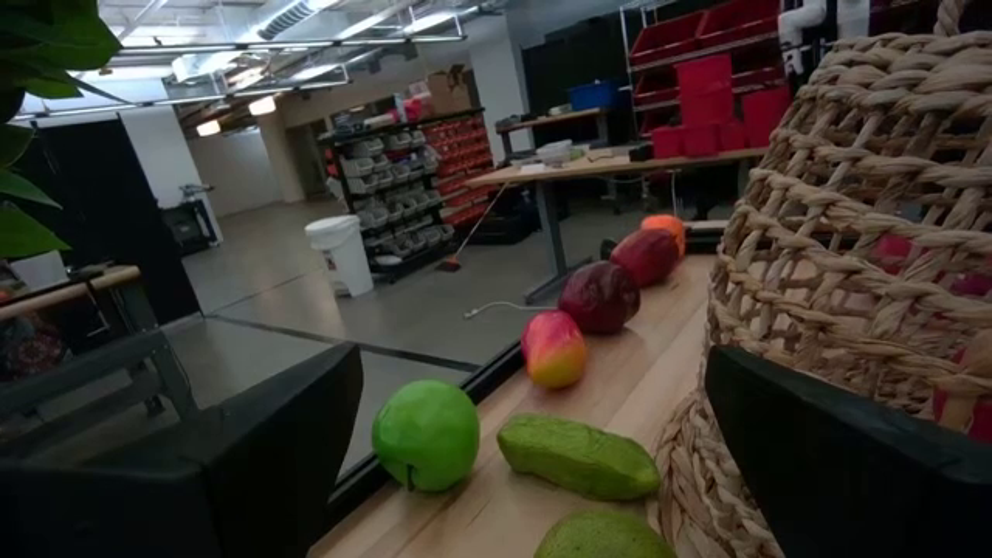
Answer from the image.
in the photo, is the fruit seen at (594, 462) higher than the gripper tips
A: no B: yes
A
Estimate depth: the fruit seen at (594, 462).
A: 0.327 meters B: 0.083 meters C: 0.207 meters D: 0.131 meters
A
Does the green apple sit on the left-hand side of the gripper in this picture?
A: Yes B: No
A
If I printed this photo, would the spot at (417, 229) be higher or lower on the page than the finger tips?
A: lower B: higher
B
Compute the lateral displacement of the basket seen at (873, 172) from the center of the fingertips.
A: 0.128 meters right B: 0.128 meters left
A
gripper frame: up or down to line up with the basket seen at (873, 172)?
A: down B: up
B
